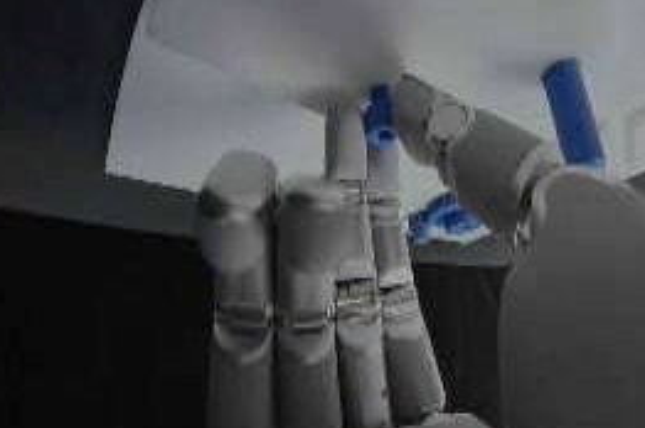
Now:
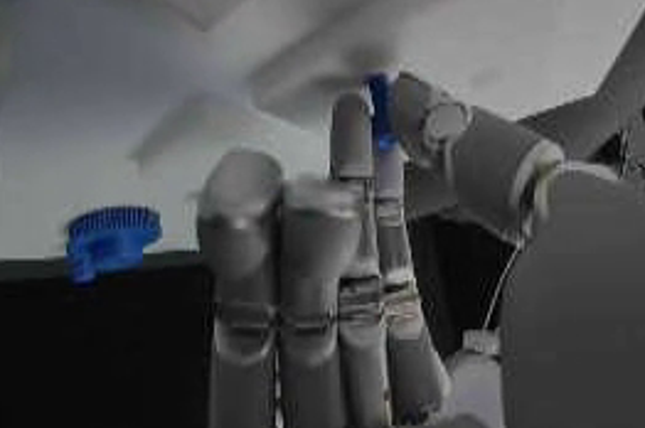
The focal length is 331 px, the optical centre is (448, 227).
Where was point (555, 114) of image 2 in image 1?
out of view
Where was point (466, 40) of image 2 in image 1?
out of view
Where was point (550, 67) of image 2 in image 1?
out of view
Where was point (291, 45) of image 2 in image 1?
out of view
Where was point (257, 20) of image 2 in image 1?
out of view
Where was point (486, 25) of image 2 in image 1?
out of view
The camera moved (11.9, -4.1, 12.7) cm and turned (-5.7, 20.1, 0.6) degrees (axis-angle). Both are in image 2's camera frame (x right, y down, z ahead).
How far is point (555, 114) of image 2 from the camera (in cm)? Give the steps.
In image 1: out of view, so can't triangulate
Depth ≈ 26.7 cm
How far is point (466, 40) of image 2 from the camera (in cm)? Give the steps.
In image 1: out of view, so can't triangulate
Depth ≈ 11.4 cm
